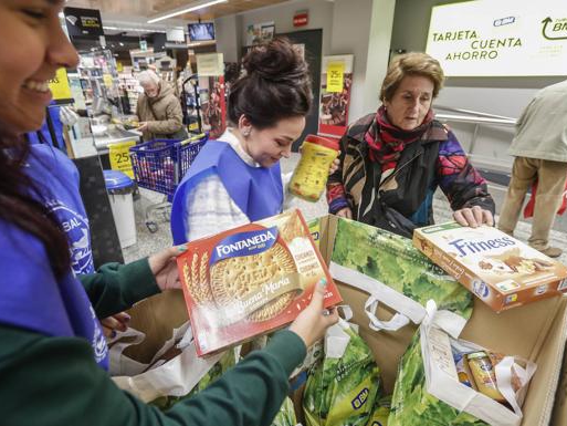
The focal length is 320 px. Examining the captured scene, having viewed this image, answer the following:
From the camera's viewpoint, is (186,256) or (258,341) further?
(258,341)

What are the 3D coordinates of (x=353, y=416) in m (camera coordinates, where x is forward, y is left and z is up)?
(1.05, -0.22, -0.66)

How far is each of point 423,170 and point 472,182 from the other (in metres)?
0.20

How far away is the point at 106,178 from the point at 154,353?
231 cm

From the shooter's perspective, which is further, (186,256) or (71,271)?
(186,256)

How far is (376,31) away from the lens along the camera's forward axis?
15.8 feet

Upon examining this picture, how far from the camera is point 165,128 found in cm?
401

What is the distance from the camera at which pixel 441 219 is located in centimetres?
367

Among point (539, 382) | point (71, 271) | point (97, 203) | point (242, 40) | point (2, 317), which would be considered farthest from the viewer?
point (242, 40)

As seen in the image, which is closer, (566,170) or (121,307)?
(121,307)

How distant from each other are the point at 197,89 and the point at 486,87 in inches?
171

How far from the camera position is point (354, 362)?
1.05m

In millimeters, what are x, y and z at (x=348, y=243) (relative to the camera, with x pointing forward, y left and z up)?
(1097, -218, -104)

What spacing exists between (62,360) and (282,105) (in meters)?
0.92

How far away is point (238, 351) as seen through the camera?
91 cm

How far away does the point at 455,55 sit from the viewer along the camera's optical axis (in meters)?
4.88

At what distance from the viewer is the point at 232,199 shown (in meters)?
1.03

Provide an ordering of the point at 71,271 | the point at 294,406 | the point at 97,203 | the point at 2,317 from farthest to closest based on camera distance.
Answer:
the point at 97,203, the point at 294,406, the point at 71,271, the point at 2,317

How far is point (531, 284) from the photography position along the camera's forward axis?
764 mm

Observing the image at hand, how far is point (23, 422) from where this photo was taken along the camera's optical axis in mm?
315

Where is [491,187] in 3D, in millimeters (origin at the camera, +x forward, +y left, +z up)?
(4345, -2715, 334)

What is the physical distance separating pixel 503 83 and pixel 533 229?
8.38 feet

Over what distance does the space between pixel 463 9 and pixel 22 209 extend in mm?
5799
